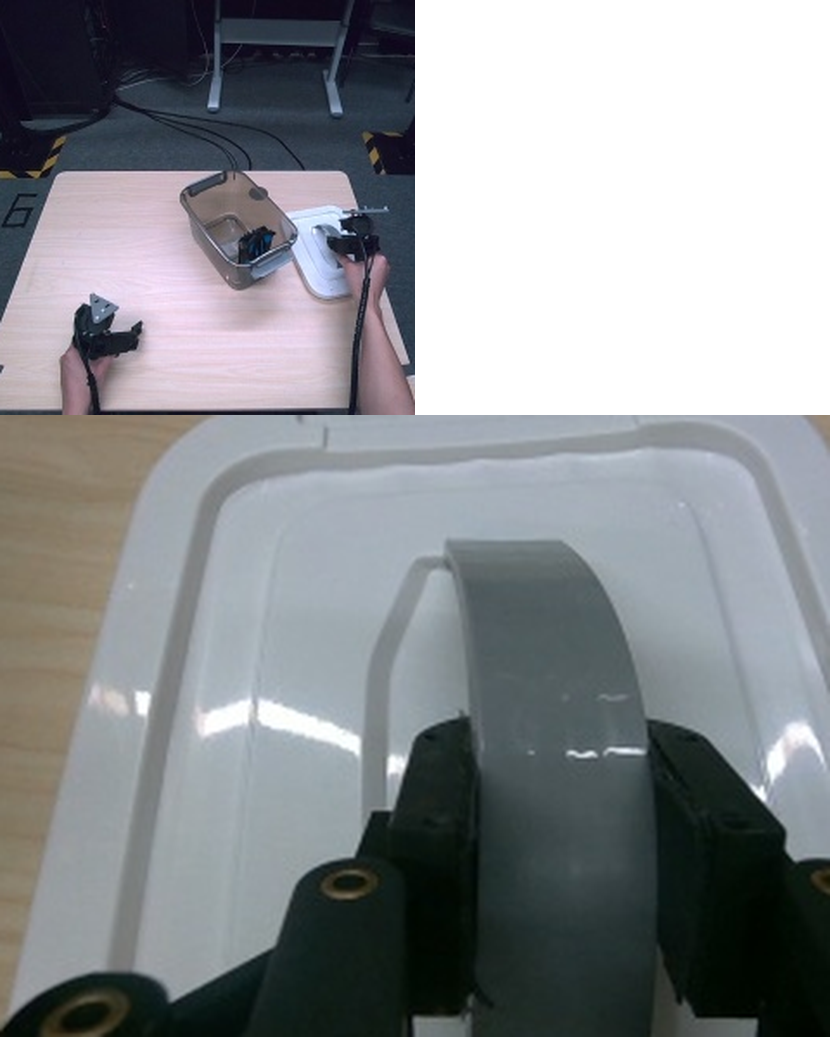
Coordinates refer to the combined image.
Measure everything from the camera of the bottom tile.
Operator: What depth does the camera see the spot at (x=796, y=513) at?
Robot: Around 15.8 cm.
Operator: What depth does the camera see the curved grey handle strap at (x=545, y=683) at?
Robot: Around 9.4 cm.
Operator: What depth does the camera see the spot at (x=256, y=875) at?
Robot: Around 14.4 cm.
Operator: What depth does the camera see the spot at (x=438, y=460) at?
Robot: Around 18.0 cm.
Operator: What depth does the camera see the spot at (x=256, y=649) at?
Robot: Around 16.6 cm.
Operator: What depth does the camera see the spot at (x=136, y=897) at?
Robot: Around 14.8 cm.
